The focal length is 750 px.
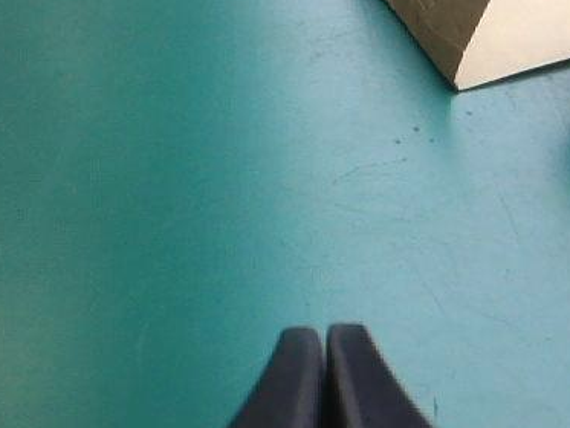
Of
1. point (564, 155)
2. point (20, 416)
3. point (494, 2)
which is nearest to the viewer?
point (20, 416)

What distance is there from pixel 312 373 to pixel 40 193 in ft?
0.943

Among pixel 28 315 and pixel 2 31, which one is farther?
pixel 2 31

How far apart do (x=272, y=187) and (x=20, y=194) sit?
0.118 m

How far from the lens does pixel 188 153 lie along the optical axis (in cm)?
37.2

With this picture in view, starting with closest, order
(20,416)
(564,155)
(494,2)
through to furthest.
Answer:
(20,416), (564,155), (494,2)

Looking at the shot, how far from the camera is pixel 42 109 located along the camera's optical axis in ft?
1.308

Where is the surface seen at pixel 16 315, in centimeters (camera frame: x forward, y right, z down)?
(31.7, -10.9, 4.1)

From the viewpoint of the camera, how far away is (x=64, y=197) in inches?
14.06

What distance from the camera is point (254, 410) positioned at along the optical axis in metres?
0.091

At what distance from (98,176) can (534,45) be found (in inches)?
9.62

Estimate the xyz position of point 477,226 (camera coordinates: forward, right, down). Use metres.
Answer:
(0.333, 0.086, 0.006)

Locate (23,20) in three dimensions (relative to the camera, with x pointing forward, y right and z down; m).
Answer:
(0.450, -0.153, -0.114)

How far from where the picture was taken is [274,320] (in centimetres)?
30.8

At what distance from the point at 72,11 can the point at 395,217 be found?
0.802 ft

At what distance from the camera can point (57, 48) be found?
432 millimetres

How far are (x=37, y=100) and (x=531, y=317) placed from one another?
270 mm

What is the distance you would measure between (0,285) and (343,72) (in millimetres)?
201

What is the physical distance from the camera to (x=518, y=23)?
1.397 feet

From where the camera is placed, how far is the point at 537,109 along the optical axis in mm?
379

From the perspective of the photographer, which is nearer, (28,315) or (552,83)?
(28,315)

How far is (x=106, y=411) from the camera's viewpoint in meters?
0.287

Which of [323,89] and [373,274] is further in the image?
[323,89]
